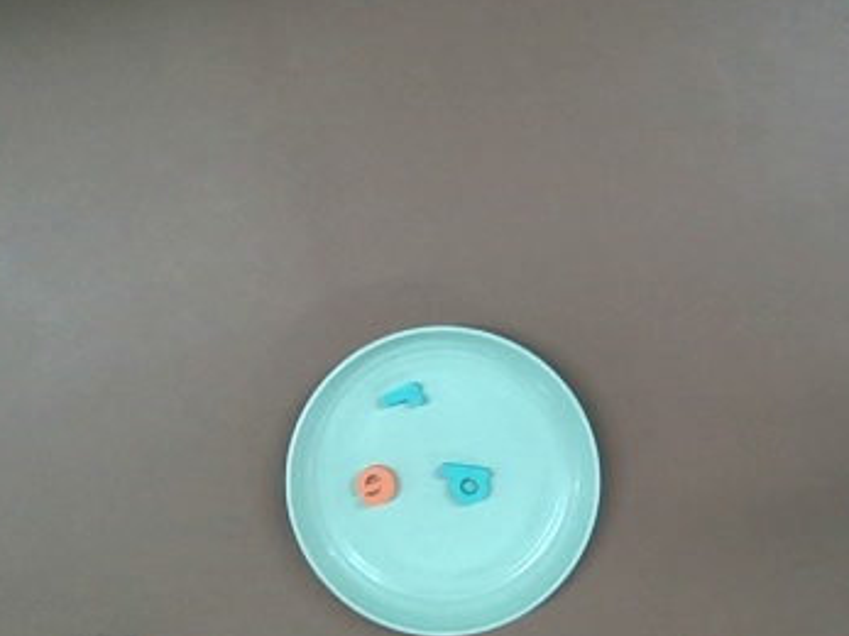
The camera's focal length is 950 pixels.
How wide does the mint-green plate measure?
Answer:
About 19.8 cm
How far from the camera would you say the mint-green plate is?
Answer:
About 62.1 cm
